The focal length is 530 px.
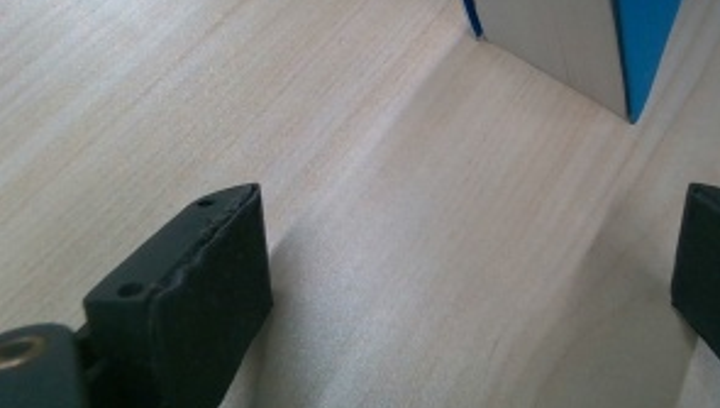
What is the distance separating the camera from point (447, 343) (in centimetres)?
10.2

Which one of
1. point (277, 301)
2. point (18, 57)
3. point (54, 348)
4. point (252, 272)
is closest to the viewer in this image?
point (54, 348)

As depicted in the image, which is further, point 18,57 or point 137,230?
point 18,57

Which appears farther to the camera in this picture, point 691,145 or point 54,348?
point 691,145

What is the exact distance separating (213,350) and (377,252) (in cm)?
4.5

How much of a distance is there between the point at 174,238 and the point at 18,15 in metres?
0.119

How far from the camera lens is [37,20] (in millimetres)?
152

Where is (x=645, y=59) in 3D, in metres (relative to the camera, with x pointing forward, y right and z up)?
(0.106, 0.061, 0.031)

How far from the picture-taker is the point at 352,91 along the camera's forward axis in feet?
0.430

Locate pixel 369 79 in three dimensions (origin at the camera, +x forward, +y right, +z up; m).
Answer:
(0.132, 0.003, 0.031)

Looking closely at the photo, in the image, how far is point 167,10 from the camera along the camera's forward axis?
0.149m

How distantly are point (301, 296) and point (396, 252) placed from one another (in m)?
0.021

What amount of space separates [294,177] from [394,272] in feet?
0.105

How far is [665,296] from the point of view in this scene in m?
0.100

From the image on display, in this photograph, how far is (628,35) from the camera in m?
0.096

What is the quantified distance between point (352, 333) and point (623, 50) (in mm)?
77

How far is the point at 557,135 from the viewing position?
11.9 centimetres

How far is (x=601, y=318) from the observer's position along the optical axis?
0.100 metres

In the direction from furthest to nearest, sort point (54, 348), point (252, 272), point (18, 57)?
point (18, 57) > point (252, 272) > point (54, 348)

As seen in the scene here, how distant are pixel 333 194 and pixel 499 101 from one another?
0.046 metres

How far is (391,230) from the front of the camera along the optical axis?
0.113 m

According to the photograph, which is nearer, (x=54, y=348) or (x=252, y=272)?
(x=54, y=348)

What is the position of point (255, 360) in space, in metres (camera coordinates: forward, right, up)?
(0.105, -0.020, -0.030)
